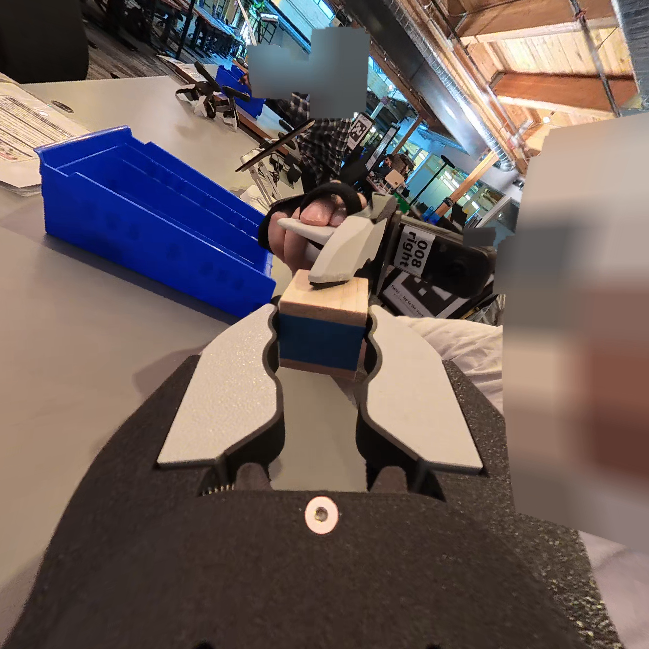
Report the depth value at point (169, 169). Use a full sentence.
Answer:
From the viewpoint of this photo, point (169, 169) is 467 mm away.
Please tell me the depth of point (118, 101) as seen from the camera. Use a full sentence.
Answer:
The distance from the camera to point (118, 101) is 787 mm.
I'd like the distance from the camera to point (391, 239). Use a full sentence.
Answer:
Point (391, 239) lies at roughly 216 mm from the camera.
